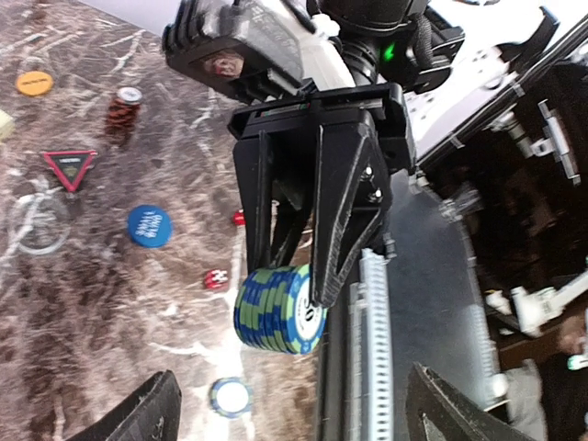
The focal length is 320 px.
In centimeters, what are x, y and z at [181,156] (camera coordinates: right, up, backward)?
(-13.1, 8.1, -37.5)

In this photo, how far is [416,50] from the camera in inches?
7.36

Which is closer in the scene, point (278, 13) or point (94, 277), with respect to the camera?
point (278, 13)

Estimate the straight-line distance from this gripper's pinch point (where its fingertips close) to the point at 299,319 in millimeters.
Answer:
34

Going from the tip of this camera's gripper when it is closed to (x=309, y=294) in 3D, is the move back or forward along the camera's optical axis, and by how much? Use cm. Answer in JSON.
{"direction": "forward", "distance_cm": 3.9}

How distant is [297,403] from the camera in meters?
0.290

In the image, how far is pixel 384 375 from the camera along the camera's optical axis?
0.371 metres

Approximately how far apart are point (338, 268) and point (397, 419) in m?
0.331

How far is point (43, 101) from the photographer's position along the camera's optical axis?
0.289m

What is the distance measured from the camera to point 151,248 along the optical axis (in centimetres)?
29.3

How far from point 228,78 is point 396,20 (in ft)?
0.405

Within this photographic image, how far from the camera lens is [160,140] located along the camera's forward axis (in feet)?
1.212

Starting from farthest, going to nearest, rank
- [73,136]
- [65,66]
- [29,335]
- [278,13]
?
1. [65,66]
2. [73,136]
3. [29,335]
4. [278,13]

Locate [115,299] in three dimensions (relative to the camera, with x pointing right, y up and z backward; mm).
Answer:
(-152, -69, -247)

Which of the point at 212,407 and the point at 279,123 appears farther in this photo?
the point at 212,407

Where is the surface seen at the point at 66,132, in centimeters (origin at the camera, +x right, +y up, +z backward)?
(-25.2, 10.2, -29.2)

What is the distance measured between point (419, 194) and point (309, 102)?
2.194 feet

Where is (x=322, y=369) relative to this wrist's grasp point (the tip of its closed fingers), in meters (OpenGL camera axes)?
(0.039, -0.114, -0.237)

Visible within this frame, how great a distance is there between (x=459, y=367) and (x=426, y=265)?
0.698 ft

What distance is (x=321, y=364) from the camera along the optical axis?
332 mm

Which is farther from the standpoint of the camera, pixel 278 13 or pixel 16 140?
pixel 16 140

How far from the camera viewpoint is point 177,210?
333 mm

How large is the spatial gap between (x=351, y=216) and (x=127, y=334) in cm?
21.1

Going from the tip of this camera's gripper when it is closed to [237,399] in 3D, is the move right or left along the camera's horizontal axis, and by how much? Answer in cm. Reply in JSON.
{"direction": "left", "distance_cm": 4.7}

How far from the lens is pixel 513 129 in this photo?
63.3 centimetres

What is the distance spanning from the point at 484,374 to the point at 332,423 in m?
0.432

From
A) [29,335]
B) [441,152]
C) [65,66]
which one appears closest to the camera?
[29,335]
